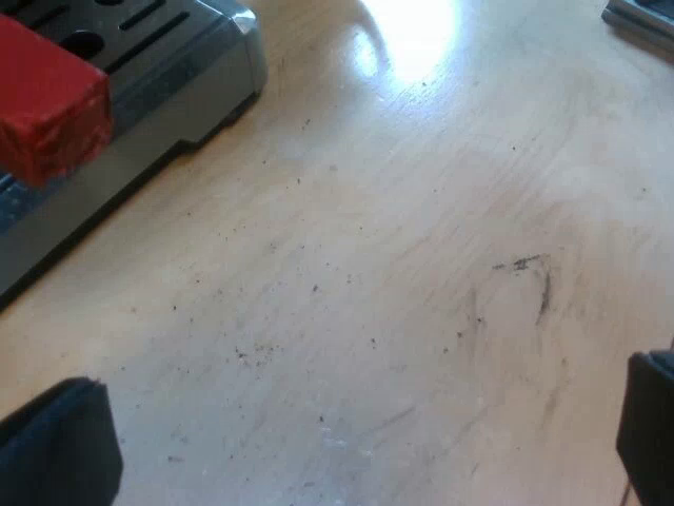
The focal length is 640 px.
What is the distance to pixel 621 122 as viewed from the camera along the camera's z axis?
43.6 centimetres

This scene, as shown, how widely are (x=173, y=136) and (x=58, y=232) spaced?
0.078 meters

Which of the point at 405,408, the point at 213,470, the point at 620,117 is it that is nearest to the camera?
the point at 213,470

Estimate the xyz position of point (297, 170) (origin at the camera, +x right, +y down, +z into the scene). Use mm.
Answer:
(-27, -56, 362)

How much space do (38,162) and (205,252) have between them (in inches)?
8.22

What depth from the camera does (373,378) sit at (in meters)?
0.299

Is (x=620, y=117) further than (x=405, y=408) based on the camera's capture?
Yes

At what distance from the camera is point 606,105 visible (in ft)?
1.457

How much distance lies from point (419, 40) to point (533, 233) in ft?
0.563

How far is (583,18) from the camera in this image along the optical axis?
501 millimetres

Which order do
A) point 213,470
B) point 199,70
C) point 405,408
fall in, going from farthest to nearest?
1. point 199,70
2. point 405,408
3. point 213,470

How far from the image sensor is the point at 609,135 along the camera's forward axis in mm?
427

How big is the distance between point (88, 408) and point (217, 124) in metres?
0.286

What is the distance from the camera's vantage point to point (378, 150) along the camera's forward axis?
15.09 inches

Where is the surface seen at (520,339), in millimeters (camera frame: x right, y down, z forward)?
(89, 36, 325)

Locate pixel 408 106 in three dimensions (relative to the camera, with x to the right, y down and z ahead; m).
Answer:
(0.040, -0.104, 0.409)

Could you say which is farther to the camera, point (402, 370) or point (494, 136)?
point (494, 136)

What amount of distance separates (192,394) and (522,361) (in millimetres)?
160

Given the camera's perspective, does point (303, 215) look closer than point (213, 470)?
No

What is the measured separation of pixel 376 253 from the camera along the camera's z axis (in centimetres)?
34.0

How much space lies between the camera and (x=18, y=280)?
27.9 centimetres

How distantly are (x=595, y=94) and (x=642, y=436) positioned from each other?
0.390 meters

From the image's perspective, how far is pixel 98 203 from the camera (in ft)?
0.990
